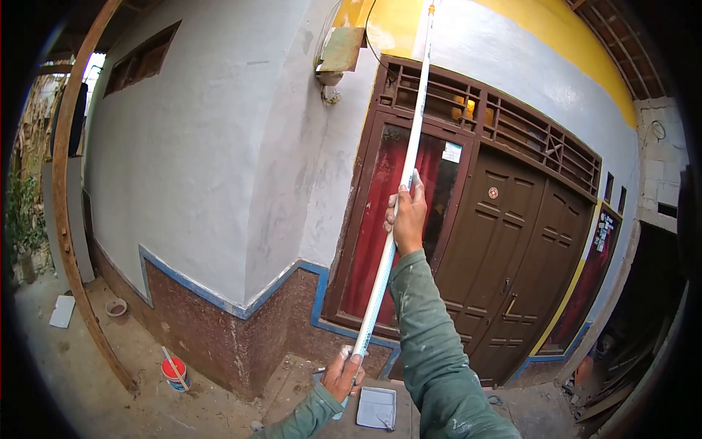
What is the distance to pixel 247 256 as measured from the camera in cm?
77.9

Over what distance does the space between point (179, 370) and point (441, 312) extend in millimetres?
1500

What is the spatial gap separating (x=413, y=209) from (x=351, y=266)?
1034mm

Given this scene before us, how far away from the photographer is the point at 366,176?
125.1cm

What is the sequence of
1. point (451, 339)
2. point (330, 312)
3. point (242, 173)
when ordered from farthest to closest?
1. point (330, 312)
2. point (242, 173)
3. point (451, 339)

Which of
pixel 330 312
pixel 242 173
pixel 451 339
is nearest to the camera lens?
pixel 451 339

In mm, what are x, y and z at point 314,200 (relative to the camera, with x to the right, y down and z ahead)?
(-210, -127, 1321)

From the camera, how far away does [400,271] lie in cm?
39.3

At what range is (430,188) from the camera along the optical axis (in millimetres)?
1293

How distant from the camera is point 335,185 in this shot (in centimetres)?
128.3

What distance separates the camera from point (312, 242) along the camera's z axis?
1.377 meters

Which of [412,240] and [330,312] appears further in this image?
[330,312]

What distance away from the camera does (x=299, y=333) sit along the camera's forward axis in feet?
4.982

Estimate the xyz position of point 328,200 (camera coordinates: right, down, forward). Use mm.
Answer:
(-129, -124, 1315)

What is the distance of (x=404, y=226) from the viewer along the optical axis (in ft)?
1.251

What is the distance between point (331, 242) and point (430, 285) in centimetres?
103.6

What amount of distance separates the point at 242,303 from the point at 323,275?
657 mm

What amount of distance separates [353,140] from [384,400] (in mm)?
1800

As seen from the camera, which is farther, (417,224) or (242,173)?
(242,173)

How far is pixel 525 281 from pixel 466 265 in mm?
541

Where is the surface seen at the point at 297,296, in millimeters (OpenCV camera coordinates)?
(-358, 512, 1452)

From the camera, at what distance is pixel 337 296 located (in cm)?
141.4

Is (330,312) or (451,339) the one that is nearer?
(451,339)
